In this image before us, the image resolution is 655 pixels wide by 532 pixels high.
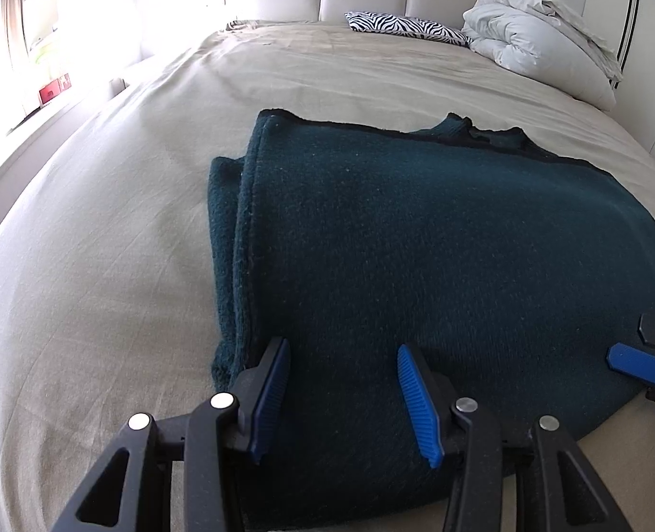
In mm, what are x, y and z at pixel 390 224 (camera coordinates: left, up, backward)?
(-34, 22, -153)

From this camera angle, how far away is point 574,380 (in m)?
0.102

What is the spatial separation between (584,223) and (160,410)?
298 mm

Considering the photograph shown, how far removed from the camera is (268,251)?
0.457 ft

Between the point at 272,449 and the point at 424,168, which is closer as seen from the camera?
the point at 272,449

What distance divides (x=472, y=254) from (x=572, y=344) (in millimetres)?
79

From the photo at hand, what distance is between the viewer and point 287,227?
0.491ft

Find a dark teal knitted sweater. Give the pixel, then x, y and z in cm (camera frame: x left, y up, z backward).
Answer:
(437, 247), at (-5.7, 1.0, -14.5)

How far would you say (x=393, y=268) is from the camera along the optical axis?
0.449 feet

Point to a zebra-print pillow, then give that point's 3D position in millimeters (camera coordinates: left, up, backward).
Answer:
[403, 27], at (-318, 1066, -958)

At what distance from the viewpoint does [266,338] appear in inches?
4.52

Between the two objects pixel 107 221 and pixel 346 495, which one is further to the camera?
pixel 107 221

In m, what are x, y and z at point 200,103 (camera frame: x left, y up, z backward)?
(0.158, 0.198, -0.295)

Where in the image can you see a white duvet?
[541, 41]

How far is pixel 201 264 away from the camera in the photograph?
14.0cm

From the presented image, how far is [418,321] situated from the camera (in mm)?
123

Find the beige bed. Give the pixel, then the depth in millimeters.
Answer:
(102,238), 148 millimeters

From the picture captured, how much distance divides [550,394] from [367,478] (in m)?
0.094

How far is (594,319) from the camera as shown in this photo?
0.391 feet

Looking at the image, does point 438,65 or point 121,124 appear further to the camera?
point 438,65

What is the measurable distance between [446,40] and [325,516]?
1.549 metres
